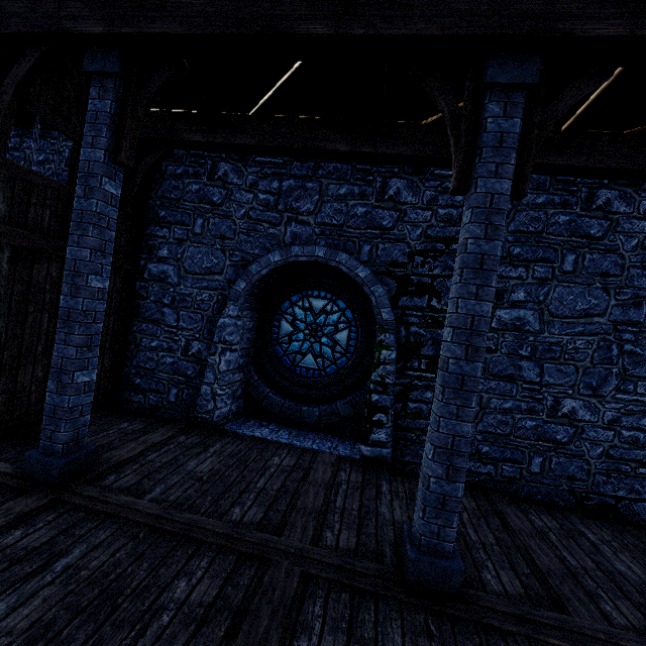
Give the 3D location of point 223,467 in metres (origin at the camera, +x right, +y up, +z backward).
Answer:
(-1.57, -2.28, -5.09)

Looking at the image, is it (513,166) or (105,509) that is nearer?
(513,166)

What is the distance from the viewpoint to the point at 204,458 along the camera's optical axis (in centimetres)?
529

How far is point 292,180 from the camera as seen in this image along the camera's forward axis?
6.44 meters

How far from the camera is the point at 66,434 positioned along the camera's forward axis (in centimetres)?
403

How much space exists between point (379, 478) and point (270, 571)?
9.10 feet

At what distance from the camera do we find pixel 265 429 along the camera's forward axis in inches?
272

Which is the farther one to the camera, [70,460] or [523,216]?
[523,216]

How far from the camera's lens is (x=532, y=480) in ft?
18.6

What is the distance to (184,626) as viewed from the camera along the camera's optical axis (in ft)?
8.39

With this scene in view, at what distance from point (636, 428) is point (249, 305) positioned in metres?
7.30

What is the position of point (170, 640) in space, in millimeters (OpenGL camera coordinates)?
(-1154, -2396, -2438)

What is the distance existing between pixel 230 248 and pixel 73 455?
428cm

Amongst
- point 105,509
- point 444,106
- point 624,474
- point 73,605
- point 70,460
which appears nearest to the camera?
point 73,605

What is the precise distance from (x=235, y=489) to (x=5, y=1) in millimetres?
6831

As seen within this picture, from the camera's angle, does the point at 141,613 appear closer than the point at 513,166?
Yes

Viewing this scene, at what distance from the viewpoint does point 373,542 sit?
3871mm

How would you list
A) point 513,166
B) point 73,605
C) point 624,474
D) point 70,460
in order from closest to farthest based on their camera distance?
1. point 73,605
2. point 513,166
3. point 70,460
4. point 624,474

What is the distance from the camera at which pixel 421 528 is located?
330 cm

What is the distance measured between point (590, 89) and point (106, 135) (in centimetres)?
539

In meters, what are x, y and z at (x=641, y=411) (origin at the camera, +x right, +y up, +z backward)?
(5.33, -1.48, -5.40)

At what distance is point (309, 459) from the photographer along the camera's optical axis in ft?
19.2

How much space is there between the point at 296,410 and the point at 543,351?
4949 mm
